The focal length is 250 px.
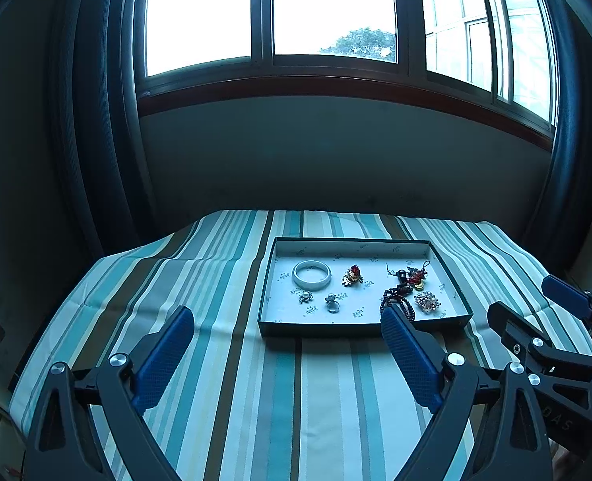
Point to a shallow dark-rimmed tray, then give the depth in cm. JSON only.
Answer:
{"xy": [362, 330], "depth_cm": 30.6}

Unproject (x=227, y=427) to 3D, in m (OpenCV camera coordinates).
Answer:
(-0.075, 0.211, 0.209)

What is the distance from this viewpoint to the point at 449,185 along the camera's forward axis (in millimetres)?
845

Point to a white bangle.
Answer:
(311, 274)

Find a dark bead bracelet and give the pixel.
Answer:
(398, 298)

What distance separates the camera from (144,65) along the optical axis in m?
0.667

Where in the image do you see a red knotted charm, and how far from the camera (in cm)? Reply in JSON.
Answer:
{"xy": [414, 278], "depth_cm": 40.5}

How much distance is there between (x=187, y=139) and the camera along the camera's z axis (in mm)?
775

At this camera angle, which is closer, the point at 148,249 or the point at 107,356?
the point at 107,356

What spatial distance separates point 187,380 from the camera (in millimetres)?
255

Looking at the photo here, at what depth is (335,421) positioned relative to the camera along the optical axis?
0.220m

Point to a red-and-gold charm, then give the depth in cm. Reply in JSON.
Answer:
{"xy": [353, 276], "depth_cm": 41.4}

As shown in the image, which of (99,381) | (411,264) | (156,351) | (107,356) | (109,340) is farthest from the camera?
(411,264)

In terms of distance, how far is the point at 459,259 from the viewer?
18.41 inches

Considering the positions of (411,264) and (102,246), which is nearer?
(411,264)

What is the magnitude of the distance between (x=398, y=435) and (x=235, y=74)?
3.361ft

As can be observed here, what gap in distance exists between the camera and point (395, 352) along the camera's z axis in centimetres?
9.1

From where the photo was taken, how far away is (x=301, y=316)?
1.167 ft

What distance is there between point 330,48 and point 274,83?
12.31 inches

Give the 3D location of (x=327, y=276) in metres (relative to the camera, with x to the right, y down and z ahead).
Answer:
(0.055, 0.061, 0.416)

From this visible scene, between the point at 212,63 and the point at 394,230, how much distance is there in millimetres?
854

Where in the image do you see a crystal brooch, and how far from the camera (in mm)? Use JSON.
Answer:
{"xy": [427, 302], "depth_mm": 359}

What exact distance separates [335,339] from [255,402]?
0.462 feet
